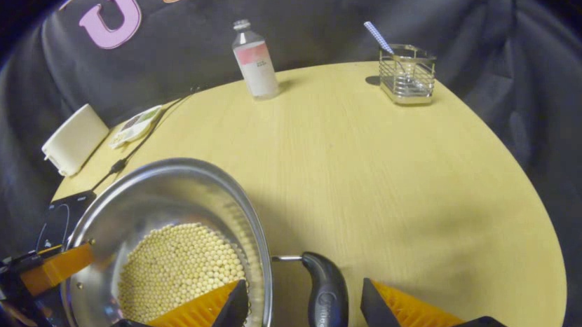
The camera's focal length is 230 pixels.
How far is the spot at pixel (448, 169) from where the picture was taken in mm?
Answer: 225 millimeters
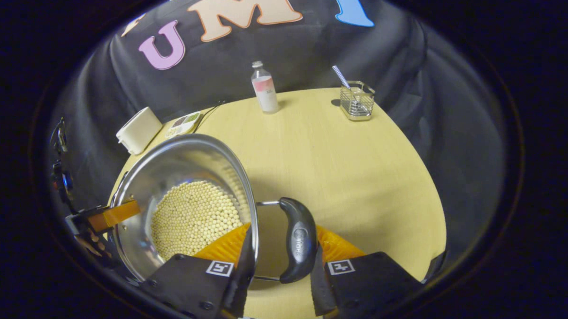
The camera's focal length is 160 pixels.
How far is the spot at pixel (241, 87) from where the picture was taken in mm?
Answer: 541 millimeters
